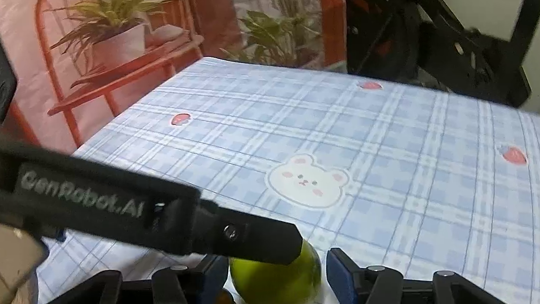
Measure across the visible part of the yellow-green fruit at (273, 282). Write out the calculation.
Physical span ~ 3.6 cm
Edges: (238, 292), (320, 271)
Apparent span = sqrt((320 - 238)**2 + (292 - 271)**2) = 85 px
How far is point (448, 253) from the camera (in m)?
0.163
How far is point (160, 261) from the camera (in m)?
0.199
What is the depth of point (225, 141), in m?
0.289
